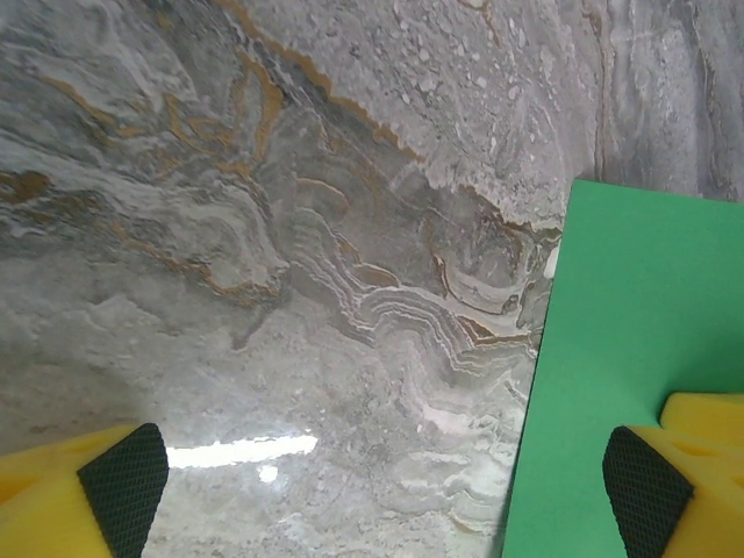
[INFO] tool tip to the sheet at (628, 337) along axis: 3.7 in
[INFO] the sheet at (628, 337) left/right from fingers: Right: 4.0 in
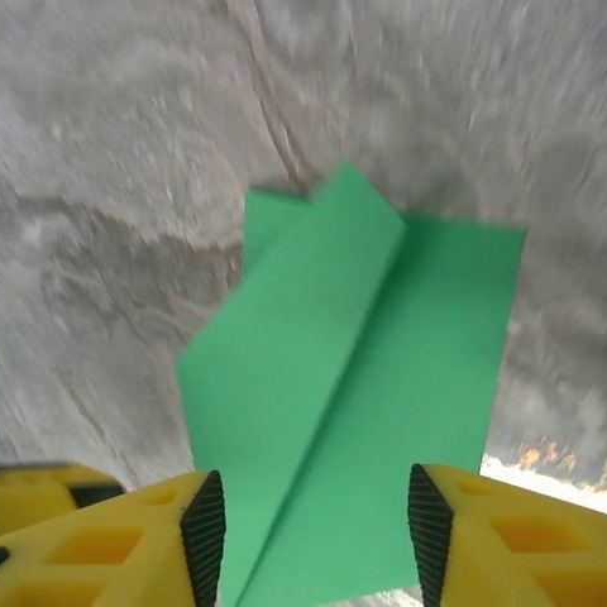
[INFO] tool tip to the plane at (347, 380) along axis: 2.2 in
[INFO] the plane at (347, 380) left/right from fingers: Right: 0.4 in
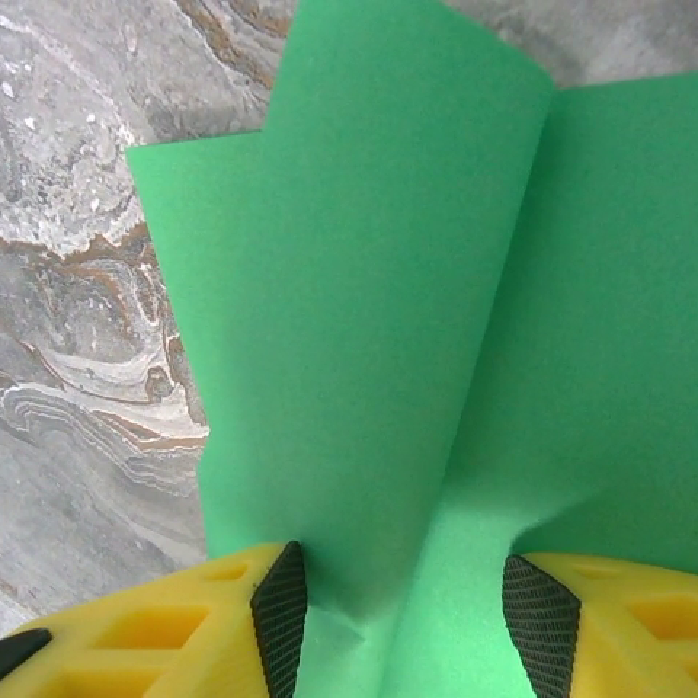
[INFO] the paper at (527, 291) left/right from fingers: Right: 0.5 in
